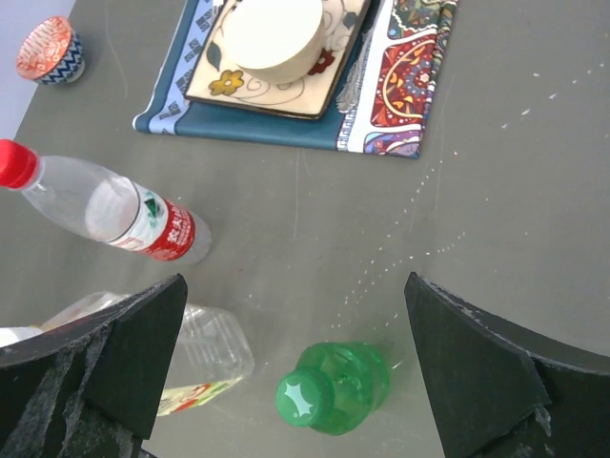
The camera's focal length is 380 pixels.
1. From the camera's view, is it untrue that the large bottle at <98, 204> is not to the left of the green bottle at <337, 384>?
yes
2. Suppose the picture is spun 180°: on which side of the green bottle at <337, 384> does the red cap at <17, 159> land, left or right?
right
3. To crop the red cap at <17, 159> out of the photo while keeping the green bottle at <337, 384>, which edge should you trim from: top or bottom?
top
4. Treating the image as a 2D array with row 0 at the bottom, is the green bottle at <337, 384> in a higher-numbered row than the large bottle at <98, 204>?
no
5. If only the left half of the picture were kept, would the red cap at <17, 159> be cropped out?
no
